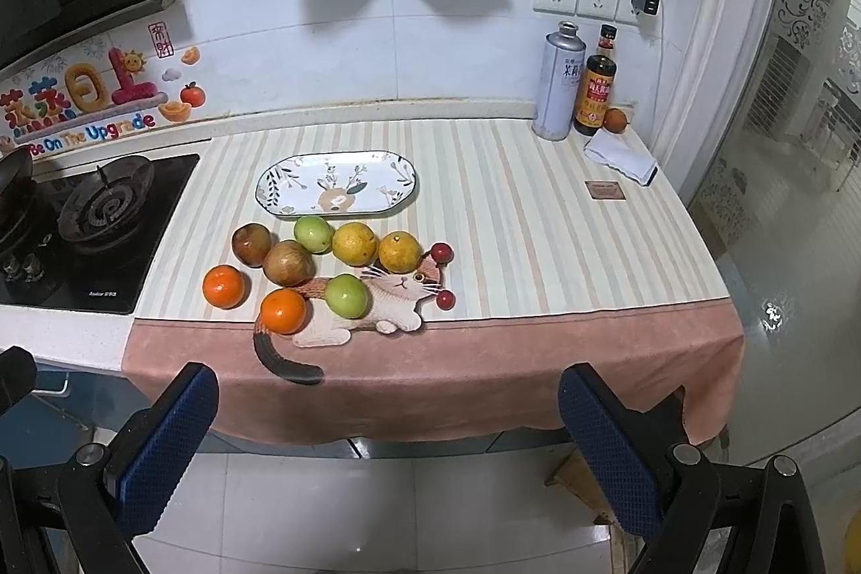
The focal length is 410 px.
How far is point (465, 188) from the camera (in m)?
0.710
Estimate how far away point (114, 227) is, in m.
0.645
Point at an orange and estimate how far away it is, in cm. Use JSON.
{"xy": [223, 286], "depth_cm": 55.2}
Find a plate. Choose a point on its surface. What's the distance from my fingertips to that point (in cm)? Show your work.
Where the fingertips would meet: at (390, 361), depth ≈ 12.9 cm
Plate: at (275, 190), depth ≈ 72.0 cm
Ahead = object depth − fingertip depth = 72.0 − 12.9 = 59.1 cm
Right of the fingertips ≈ -20.4 cm
Down from the fingertips ≈ -14.2 cm
Distance = √(ahead² + right² + down²) = √(59.1² + (-20.4)² + (-14.2)²) = 64.1 cm
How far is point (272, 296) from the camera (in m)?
0.535
